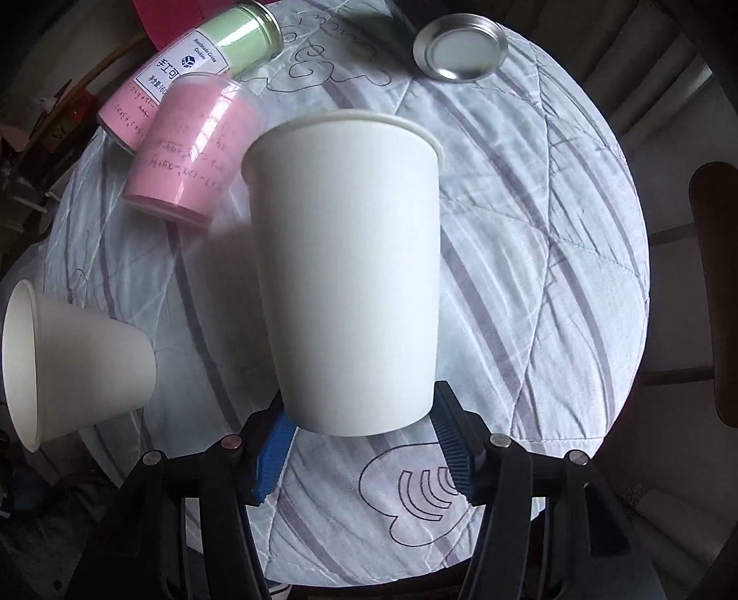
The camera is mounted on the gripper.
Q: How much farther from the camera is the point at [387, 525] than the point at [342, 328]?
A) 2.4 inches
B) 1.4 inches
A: A
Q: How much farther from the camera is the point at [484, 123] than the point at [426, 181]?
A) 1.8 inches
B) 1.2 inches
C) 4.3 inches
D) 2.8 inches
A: D
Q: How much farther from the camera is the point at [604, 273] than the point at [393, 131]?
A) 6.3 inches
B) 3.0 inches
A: B
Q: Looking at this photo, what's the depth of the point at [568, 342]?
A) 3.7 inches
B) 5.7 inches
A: B
